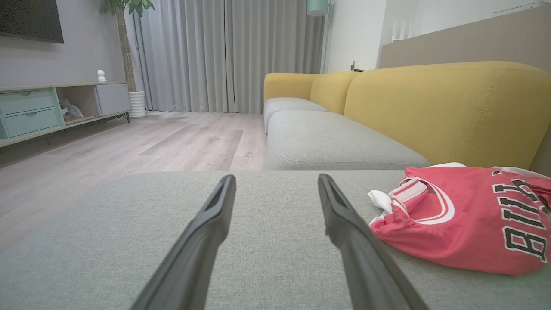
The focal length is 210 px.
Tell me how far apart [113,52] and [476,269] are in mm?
3784

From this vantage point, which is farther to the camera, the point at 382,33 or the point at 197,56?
the point at 197,56

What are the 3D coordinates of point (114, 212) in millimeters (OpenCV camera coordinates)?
(-252, 76, 322)

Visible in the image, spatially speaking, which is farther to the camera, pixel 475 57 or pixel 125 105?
pixel 125 105

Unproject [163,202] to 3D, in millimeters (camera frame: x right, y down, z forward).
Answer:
(-185, 63, 346)

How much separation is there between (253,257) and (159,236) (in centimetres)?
12.9

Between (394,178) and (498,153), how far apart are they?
51.8 cm

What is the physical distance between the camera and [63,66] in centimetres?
198.8

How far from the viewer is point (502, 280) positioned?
21.9 centimetres

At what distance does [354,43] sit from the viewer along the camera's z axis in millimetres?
2192

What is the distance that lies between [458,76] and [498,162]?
0.324 m

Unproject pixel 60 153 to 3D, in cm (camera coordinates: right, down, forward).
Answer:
(-167.1, -8.1, 155.5)

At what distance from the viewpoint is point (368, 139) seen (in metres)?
0.852

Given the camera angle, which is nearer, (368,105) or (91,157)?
(368,105)

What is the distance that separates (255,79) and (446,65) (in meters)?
3.097

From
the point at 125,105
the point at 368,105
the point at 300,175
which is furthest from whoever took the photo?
the point at 125,105

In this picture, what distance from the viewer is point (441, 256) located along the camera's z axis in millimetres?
224

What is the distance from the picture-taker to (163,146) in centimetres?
180.2

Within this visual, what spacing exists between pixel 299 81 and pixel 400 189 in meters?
2.716

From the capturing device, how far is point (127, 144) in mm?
1850

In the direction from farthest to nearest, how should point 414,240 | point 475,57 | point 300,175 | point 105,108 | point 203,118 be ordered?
point 203,118
point 105,108
point 475,57
point 300,175
point 414,240

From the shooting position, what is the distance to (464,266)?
22.1 centimetres

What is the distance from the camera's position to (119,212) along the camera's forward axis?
32.1cm
